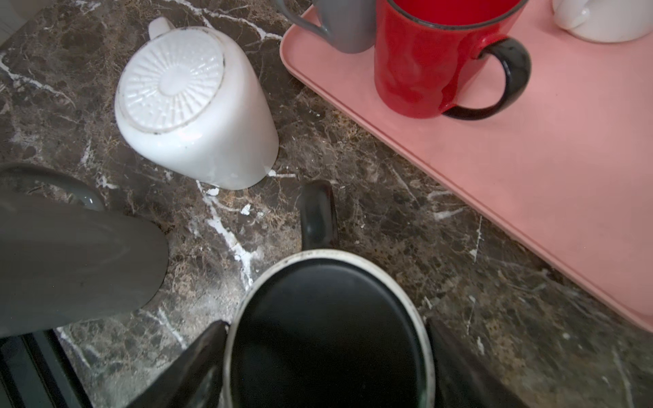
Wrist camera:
Which side of the white mug seen at column 194, row 118 is its far side from the gripper, left or right, as the camera sees it?
left
If you removed whichever of the white mug seen at column 194, row 118 or the red mug seen at column 436, row 37 is further right in the image, which would remain?
the white mug
With image rows numbered from the top starting at zero, is the row number of the red mug seen at column 436, row 37 smaller than that of the white mug seen at column 194, row 118?
yes
Which direction, left or right, would a camera pan that heads away from the red mug seen at column 436, row 37?
left
